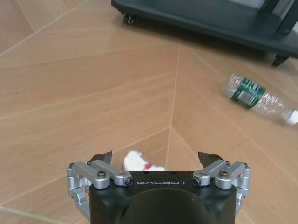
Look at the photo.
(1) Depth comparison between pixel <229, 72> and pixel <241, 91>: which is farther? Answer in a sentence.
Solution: Between pixel <241, 91> and pixel <229, 72>, the one that lies farther from the camera is pixel <229, 72>.
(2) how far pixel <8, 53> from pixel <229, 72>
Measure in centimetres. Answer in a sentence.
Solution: As the crow flies, pixel <8, 53> to pixel <229, 72> is 58.1 centimeters.
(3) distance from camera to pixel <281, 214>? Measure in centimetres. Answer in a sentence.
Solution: The distance from the camera to pixel <281, 214> comes out to 28.3 centimeters.
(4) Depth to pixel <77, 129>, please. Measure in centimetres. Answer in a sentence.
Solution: Pixel <77, 129> sits 31.0 centimeters from the camera.
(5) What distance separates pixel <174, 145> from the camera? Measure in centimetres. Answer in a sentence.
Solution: From the lens, pixel <174, 145> is about 32.9 centimeters away.
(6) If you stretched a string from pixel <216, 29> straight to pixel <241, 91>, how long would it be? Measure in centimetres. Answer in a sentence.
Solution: Between pixel <216, 29> and pixel <241, 91>, the distance is 24.4 centimeters.
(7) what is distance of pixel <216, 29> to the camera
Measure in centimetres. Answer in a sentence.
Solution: Measured from the camera, pixel <216, 29> is 55.5 centimeters away.
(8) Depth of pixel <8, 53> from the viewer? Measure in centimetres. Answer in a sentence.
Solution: In this image, the depth of pixel <8, 53> is roughly 40.6 centimeters.
